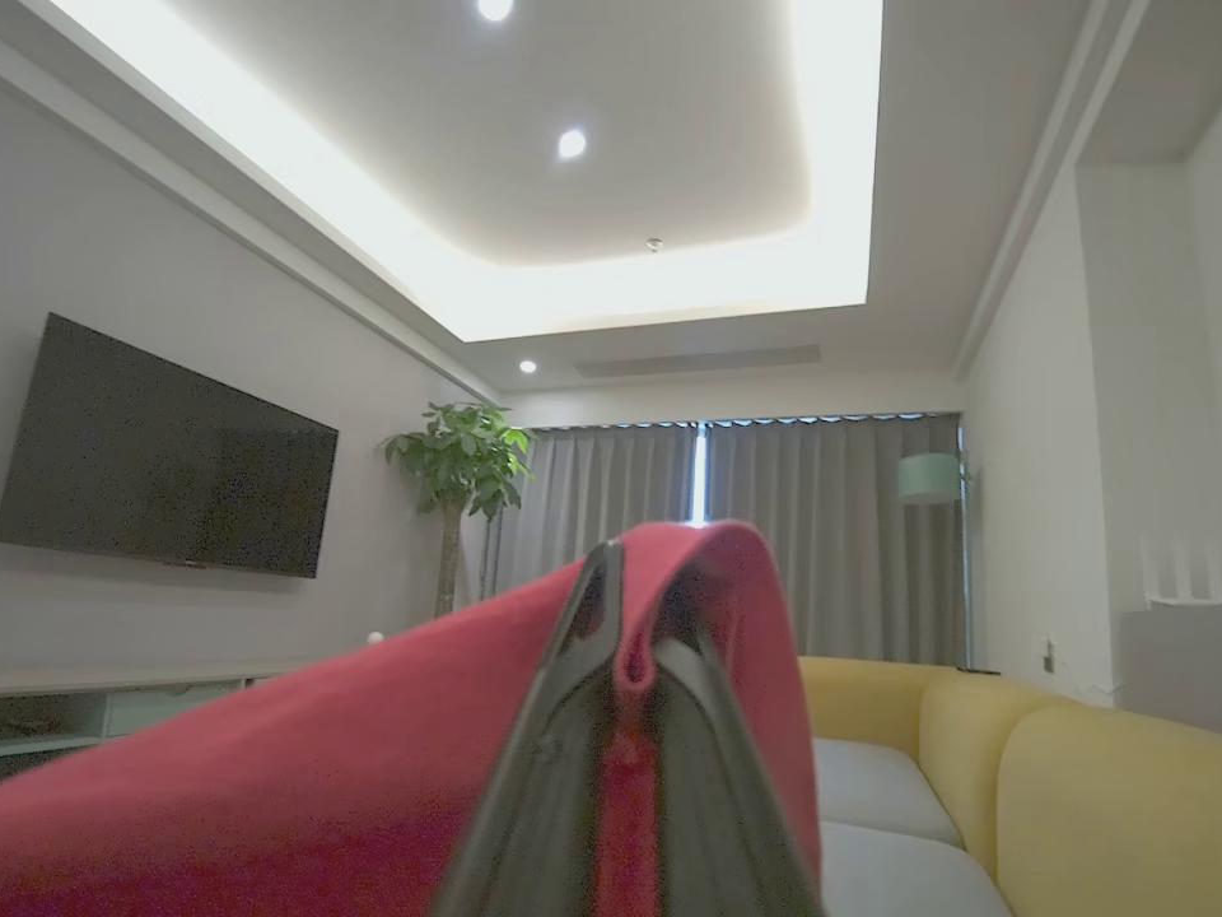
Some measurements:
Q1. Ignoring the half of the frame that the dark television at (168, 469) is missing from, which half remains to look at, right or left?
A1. Left

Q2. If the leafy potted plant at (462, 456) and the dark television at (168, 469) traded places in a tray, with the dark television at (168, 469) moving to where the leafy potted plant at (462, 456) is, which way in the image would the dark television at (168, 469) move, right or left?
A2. Right

